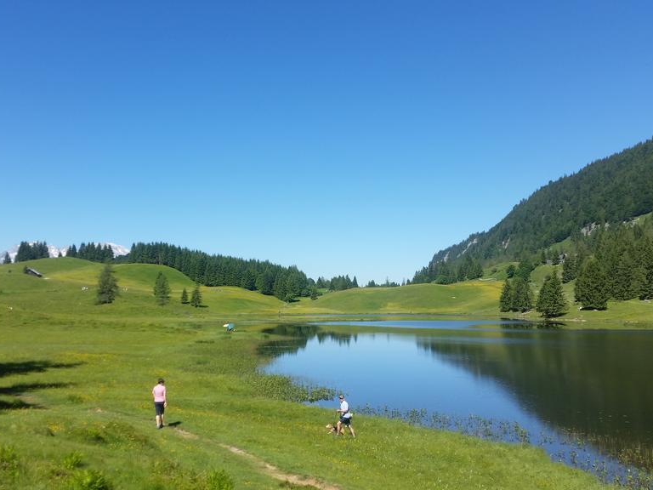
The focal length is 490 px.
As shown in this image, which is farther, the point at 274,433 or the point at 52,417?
the point at 274,433

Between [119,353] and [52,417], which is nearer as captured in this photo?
[52,417]

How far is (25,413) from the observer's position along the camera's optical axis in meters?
25.4

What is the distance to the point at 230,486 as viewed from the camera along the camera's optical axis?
16.4 meters

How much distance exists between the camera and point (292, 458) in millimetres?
24764

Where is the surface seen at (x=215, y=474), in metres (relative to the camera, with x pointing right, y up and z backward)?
(-3.85, -7.91, -16.65)

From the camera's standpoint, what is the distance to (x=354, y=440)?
101ft

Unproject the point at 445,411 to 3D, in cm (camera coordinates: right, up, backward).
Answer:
(1013, -1436, -4313)

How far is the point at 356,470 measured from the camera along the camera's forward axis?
24654 mm

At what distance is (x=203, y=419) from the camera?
31.4 meters

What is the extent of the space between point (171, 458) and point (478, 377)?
1772 inches

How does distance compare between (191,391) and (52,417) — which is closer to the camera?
(52,417)

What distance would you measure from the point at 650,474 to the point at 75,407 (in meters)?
34.9

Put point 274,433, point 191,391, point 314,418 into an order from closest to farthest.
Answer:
point 274,433
point 314,418
point 191,391

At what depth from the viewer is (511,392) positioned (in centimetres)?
4980

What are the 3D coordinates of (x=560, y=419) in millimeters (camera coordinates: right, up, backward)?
(18099, -13601, -39517)

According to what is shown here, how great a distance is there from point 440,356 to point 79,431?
63.7 m

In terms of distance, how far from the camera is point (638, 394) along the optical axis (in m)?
47.1

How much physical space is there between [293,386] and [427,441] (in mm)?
22096

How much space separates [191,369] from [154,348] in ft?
63.8

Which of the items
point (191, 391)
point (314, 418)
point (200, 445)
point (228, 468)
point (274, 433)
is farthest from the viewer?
point (191, 391)

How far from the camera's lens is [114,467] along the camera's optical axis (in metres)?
16.8

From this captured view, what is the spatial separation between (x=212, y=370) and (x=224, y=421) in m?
28.3
